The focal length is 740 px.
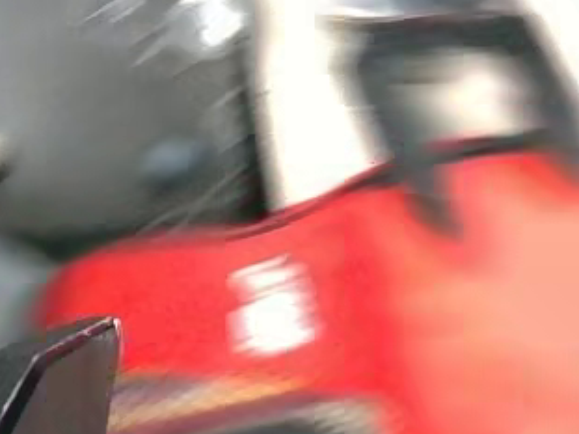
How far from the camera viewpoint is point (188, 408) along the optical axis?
226 mm

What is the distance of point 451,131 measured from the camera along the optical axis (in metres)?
0.307

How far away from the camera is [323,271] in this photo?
0.844 feet

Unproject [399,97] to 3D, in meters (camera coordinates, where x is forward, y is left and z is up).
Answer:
(0.320, -0.047, 0.051)

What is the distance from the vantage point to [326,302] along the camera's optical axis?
0.818ft

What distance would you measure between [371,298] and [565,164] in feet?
0.326

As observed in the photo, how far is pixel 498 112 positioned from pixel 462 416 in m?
0.141

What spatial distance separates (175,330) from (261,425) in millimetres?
43

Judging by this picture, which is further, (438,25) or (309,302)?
(438,25)

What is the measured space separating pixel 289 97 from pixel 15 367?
25.5cm

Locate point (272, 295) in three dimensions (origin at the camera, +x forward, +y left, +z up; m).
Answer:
(0.251, 0.006, -0.027)

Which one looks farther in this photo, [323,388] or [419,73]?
[419,73]

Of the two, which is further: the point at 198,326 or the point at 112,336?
the point at 198,326

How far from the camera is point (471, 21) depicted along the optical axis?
35.2 cm

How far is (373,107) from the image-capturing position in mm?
317

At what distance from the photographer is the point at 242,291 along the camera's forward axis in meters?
0.251

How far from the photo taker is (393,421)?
0.226m

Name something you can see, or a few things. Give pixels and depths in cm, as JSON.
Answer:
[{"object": "case", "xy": [509, 310], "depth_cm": 24.8}]
